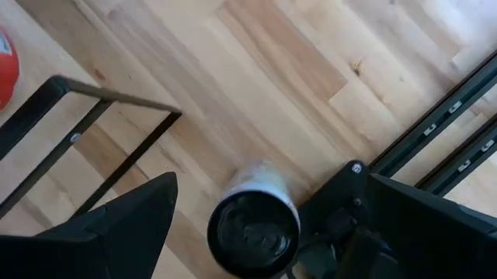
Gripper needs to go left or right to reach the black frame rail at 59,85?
left
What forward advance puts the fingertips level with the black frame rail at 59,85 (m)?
0.027
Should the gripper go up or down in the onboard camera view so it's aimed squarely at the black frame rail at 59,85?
up
